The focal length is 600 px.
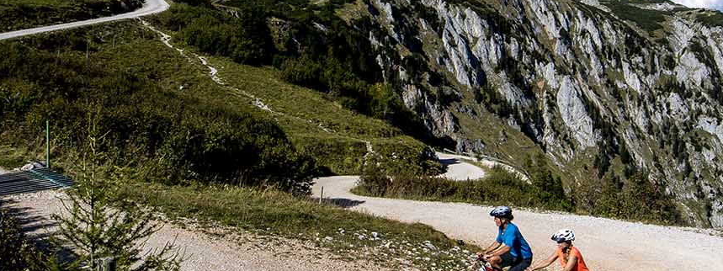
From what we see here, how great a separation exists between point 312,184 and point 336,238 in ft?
34.6

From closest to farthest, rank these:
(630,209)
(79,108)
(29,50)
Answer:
(79,108)
(630,209)
(29,50)

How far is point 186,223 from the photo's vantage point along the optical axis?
1353 centimetres

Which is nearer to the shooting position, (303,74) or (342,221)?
(342,221)

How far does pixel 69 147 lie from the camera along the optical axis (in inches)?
696

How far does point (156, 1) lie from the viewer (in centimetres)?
6121

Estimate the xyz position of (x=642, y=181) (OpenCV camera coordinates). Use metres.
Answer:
(17.60, 2.87, 37.81)

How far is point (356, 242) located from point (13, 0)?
134ft

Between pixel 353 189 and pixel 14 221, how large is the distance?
631 inches

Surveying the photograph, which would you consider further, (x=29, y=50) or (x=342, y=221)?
(x=29, y=50)

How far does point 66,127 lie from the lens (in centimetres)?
1872

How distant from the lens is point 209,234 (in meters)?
13.1

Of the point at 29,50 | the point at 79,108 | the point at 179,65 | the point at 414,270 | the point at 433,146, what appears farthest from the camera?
the point at 433,146

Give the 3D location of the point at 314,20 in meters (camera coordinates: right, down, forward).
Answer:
(-6.20, -15.10, 79.23)

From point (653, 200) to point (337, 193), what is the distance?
71.2ft

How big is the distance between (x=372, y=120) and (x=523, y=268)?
36.9 meters

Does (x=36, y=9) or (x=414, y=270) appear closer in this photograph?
(x=414, y=270)

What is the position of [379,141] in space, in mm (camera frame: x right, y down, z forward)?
(1105, 396, 37785)

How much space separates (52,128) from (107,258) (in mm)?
16150

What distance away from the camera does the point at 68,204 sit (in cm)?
1352

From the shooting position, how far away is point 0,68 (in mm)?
27941

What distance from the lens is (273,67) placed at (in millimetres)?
50412

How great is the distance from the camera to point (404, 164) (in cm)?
3507
